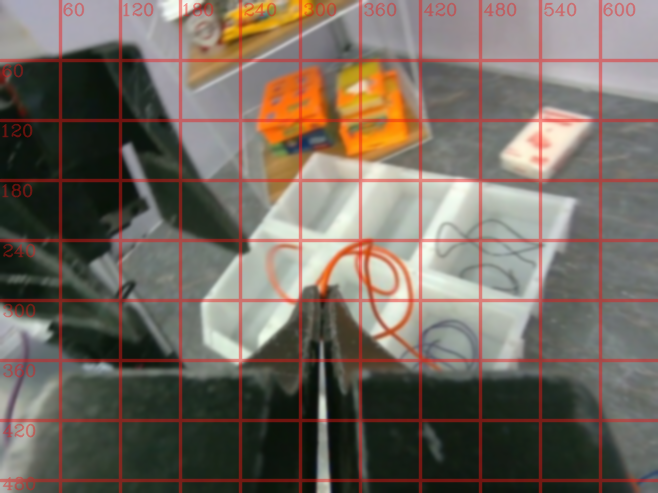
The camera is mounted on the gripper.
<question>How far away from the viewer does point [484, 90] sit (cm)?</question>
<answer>67.8 cm</answer>
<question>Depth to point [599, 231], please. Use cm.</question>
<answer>46.9 cm</answer>
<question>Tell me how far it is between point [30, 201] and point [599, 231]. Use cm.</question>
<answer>54.1 cm</answer>
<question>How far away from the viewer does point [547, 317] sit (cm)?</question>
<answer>43.5 cm</answer>
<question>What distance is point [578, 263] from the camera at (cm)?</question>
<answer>45.7 cm</answer>
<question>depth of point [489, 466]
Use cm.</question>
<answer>2.9 cm</answer>
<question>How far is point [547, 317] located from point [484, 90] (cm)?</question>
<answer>42.2 cm</answer>
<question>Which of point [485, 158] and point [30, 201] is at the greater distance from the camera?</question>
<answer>Point [485, 158]</answer>
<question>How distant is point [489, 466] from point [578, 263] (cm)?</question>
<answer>50.9 cm</answer>
